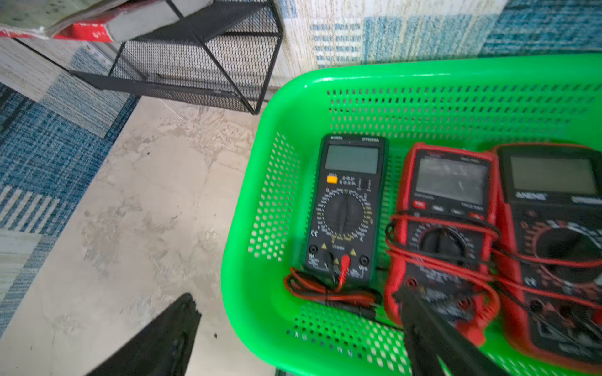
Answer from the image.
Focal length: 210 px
Is a rightward sweep from the image centre the one that risks meeting the green basket at pixel x=477, y=103? yes
If the goal is to get the red meter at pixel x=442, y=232 nearer the photo's vertical midline, should I tap its right or left side? right
If I pad the canvas so the red meter ends up centred, which side needs no padding, right or left? left
If the green basket at pixel x=477, y=103 were slid sideways to the nearer side edge of the photo, which edge would it reach, right or left? right
